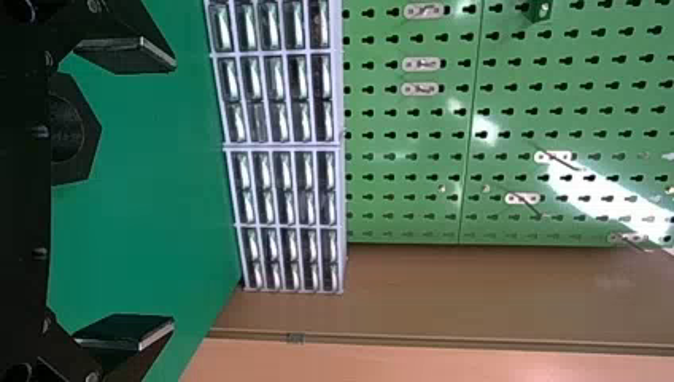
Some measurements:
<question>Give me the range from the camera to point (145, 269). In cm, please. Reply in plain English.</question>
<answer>The camera is 43.6 centimetres from point (145, 269).</answer>
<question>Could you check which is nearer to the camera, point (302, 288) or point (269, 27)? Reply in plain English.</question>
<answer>Point (269, 27) is in front.</answer>
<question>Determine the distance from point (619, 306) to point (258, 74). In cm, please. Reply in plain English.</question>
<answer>They're about 85.7 centimetres apart.</answer>
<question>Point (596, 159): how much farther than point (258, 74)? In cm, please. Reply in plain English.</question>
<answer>14.0 centimetres more distance.</answer>
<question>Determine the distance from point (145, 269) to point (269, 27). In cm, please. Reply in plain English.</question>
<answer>About 42.3 centimetres, straight-line.</answer>
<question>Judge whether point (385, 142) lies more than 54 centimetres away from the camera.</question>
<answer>Yes</answer>
